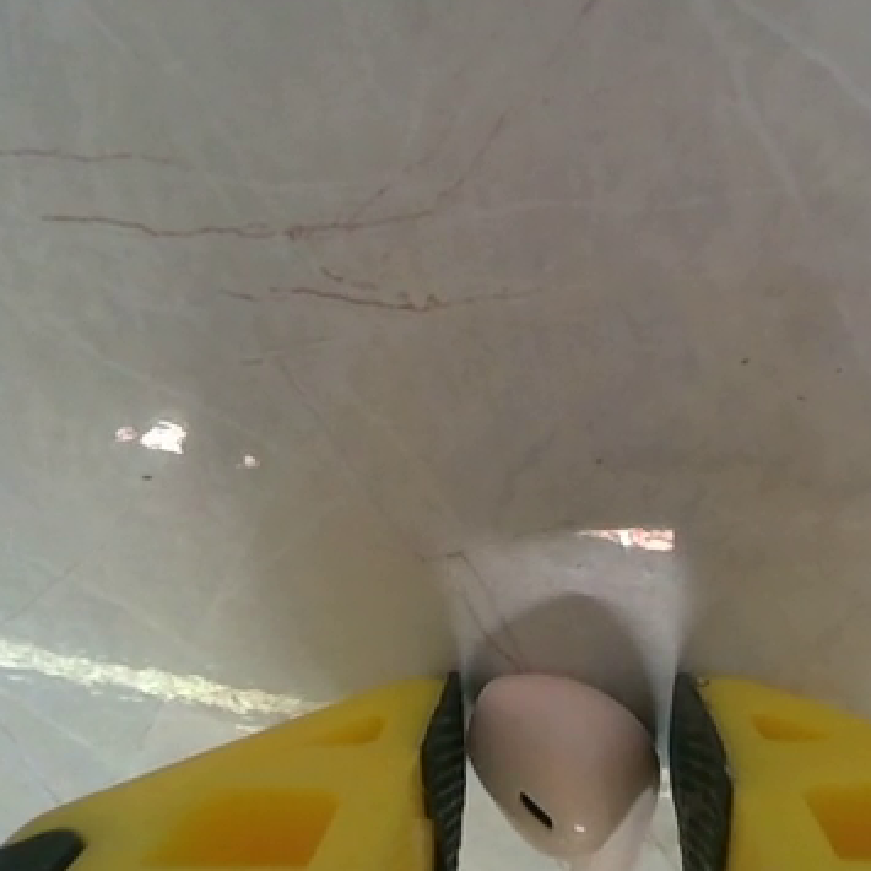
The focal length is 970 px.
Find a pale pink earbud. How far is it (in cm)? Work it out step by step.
Position in the image: (560, 754)
Opposite edges: (514, 826), (648, 736)
Span in the image = sqrt((648 - 514)**2 + (826 - 736)**2) = 161 px
Physical span ~ 1.5 cm
Distance = focal length * physical span / span in the image = 970 * 1.5 / 161 = 9.0 cm
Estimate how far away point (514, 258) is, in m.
0.072
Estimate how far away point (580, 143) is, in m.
0.068
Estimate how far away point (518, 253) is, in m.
0.072
